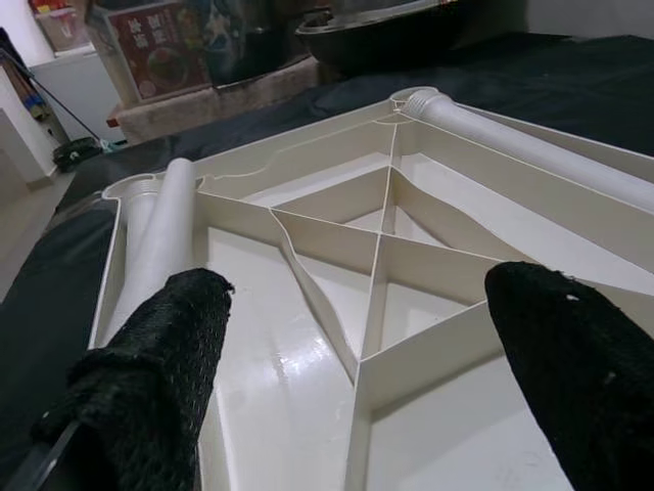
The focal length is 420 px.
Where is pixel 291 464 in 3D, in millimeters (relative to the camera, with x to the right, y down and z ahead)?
(-17, 86, 166)

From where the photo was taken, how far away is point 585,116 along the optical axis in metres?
0.40

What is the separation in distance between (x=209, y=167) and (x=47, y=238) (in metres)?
0.20

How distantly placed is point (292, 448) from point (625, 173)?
0.821ft

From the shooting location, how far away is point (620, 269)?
0.23 m

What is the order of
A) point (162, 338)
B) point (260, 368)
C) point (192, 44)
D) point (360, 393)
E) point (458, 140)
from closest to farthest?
1. point (162, 338)
2. point (360, 393)
3. point (260, 368)
4. point (458, 140)
5. point (192, 44)

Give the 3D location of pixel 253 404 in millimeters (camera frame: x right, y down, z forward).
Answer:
(-37, 72, 193)

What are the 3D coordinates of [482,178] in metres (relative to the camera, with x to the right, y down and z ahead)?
(0.115, -0.053, 0.325)

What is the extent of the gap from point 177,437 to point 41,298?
35.1 centimetres

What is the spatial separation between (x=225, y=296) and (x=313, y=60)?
1.02m

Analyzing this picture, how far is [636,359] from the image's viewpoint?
6.1 centimetres

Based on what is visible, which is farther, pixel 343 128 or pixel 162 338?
pixel 343 128

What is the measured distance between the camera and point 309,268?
27.3 centimetres

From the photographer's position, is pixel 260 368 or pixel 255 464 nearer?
pixel 255 464

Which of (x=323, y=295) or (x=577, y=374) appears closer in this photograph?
(x=577, y=374)

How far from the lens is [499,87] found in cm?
52.2

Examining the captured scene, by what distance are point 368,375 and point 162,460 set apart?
0.379ft

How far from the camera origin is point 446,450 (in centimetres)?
15.9

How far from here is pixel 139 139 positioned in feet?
3.19

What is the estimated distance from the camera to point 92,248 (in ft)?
1.32

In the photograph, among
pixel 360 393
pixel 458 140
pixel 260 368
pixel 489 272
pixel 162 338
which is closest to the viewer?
pixel 162 338

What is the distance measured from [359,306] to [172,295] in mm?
160

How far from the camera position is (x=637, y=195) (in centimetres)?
23.5
